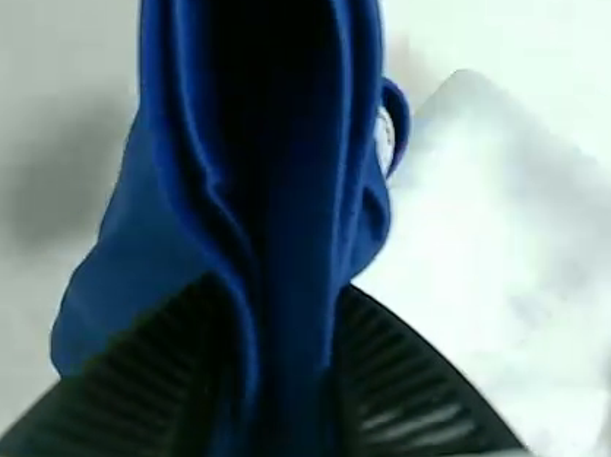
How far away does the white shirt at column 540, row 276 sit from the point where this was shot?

9.6 inches

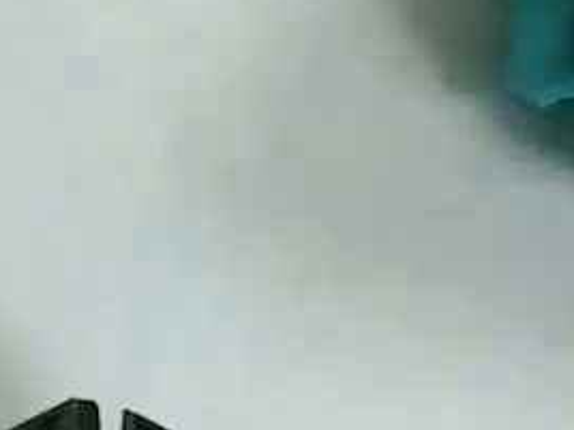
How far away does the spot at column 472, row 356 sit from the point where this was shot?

6.5 inches

